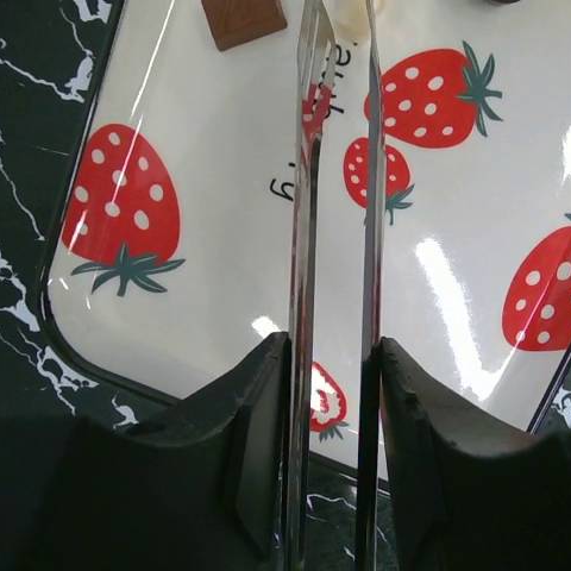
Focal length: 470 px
Q1. Does the ray from the fingers go within 50 millimeters of the tray seen at (533,113)?
A1. Nope

Q2. I need the approach-axis distance from the fingertips to the chocolate seen at (237,23). Use millimetres.
A2. Roughly 149 millimeters

Q3. Looking at the image, how far left or right of the fingertips is the chocolate seen at (237,23) in millimetres?
A3. Left by 47 millimeters

